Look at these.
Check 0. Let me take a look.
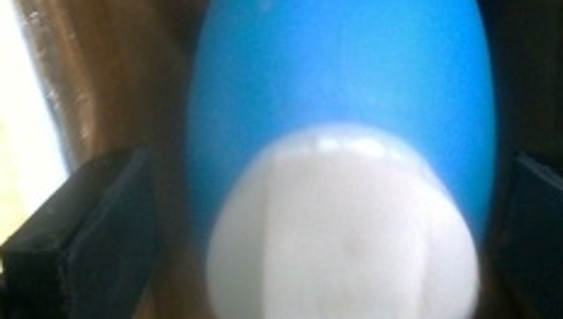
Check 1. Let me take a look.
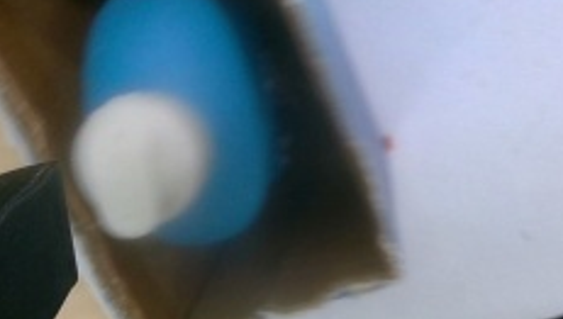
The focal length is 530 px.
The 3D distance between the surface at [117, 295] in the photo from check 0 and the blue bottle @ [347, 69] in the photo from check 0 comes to five centimetres.
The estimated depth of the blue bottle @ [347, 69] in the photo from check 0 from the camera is six centimetres.
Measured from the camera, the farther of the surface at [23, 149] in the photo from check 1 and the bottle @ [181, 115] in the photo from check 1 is the surface at [23, 149] in the photo from check 1.
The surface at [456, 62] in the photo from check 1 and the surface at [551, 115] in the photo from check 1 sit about six centimetres from each other.
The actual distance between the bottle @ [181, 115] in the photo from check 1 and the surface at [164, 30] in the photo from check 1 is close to four centimetres.
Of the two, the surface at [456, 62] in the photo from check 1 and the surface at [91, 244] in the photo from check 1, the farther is the surface at [456, 62] in the photo from check 1.
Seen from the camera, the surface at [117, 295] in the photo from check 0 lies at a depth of eight centimetres.
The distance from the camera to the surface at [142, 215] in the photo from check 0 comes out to nine centimetres.
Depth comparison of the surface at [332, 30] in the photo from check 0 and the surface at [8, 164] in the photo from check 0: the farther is the surface at [8, 164] in the photo from check 0.
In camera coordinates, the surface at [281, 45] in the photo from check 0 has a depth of seven centimetres.
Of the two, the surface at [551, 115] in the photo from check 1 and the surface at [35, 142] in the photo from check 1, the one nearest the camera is the surface at [35, 142] in the photo from check 1.
